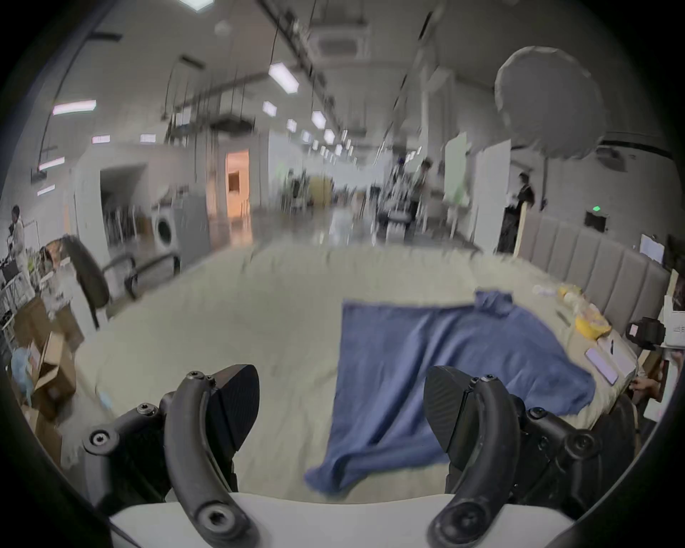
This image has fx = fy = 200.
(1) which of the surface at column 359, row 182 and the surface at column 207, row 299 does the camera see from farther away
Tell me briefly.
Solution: the surface at column 359, row 182
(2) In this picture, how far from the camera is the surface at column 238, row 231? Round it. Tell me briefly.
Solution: Roughly 4.3 m.
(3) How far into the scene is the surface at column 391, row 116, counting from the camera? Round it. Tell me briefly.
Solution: Depth: 5.8 m.
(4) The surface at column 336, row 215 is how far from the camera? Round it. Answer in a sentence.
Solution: It's 5.8 m away.
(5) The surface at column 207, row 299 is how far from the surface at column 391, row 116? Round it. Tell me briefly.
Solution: 8.2 m or so.
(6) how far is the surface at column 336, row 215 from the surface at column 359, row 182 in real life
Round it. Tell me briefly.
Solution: About 2.0 m.
